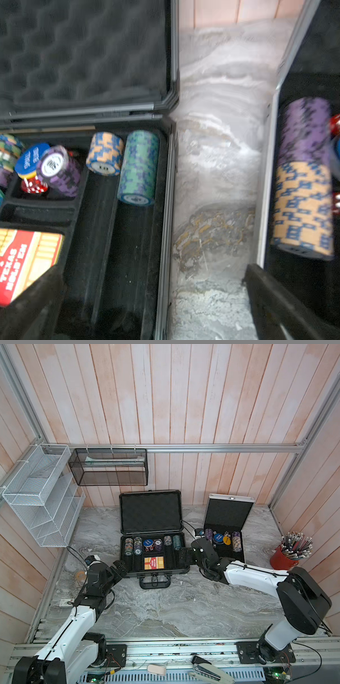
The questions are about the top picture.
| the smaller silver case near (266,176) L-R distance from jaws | Right by 10.4 cm |
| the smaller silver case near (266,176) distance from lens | 18.0 cm |
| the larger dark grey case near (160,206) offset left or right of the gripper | Right by 0.3 cm |
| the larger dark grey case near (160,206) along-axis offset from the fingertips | 8.8 cm |
